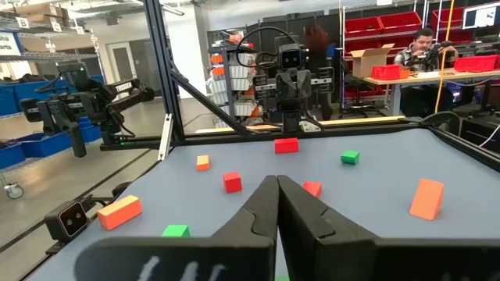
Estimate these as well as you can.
How far do I shift left or right to line up with the green cube seen at (176,230), in centimetres? Reply in plain English.
=> That's 11.2 centimeters to the left.
In the wrist cam, what up/down offset separates the end effector's pointing axis from the green cube seen at (176,230), in centimetres? Reply in plain English.
=> 17.6 centimeters down.
how far forward along the approach axis is the green cube seen at (176,230) relative to the finger tips
Measure in centimetres. Reply in plain English.
=> The green cube seen at (176,230) is 18.1 centimeters ahead.
